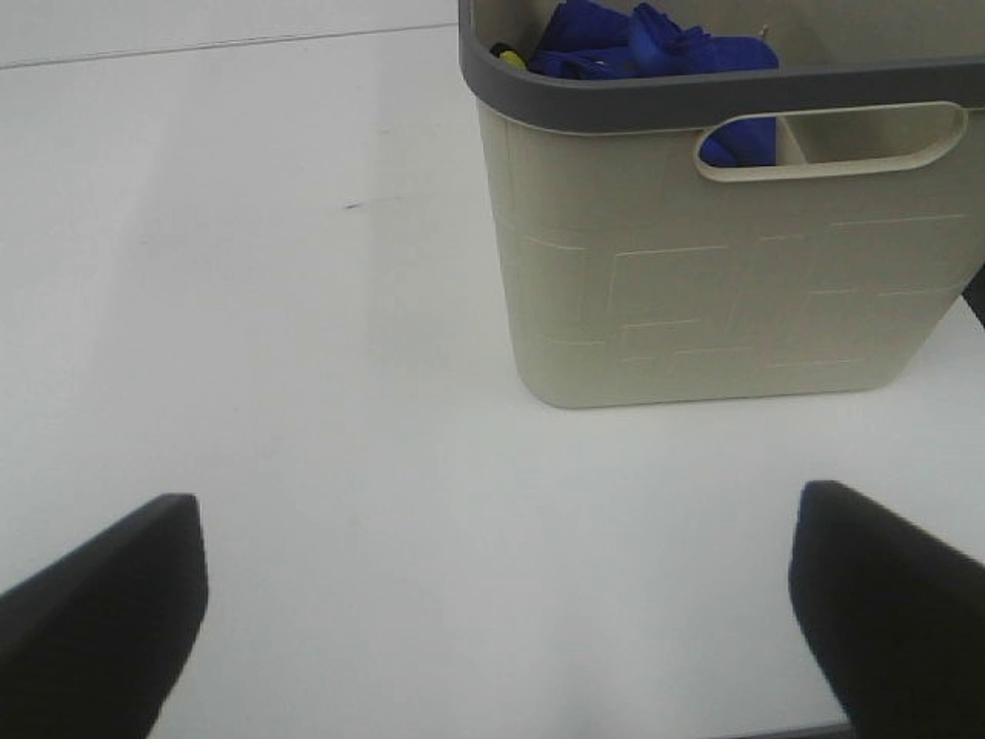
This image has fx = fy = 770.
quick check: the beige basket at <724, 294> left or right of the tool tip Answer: right
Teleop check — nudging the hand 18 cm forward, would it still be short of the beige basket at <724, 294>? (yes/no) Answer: Yes.
